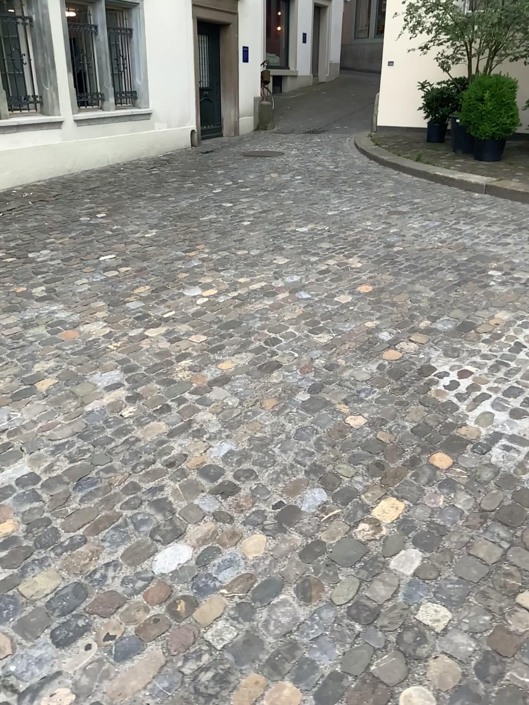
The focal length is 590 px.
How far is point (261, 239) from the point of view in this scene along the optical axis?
16.1ft

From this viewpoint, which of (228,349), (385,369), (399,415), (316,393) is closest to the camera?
(399,415)

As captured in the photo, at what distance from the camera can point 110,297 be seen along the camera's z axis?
3838 millimetres

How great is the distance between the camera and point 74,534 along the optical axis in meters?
1.97

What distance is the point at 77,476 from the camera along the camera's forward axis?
223 centimetres

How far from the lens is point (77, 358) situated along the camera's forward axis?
3084 mm

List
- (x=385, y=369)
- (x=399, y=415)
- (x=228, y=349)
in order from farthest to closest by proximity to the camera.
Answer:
(x=228, y=349)
(x=385, y=369)
(x=399, y=415)

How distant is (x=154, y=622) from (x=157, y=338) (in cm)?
184

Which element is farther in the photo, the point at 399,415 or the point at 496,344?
the point at 496,344

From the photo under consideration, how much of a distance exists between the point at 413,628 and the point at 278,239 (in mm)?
3680

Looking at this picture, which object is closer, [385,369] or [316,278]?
[385,369]

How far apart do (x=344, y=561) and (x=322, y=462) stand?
0.50 m

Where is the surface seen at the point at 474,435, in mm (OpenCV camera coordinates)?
(881, 378, 2457)

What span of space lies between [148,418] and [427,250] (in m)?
3.03

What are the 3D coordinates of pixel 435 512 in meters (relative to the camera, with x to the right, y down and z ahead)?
(0.60, 0.59, 2.05)

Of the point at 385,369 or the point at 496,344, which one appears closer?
the point at 385,369

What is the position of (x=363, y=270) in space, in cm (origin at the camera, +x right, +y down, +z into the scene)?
(74, -55, 431)

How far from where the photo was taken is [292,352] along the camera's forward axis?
313 centimetres

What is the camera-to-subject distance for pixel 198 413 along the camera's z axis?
8.61ft

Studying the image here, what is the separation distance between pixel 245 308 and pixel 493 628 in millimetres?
2387

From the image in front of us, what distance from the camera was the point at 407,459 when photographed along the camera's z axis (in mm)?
2316

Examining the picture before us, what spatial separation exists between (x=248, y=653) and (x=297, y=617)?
0.18m

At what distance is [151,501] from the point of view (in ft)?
6.93
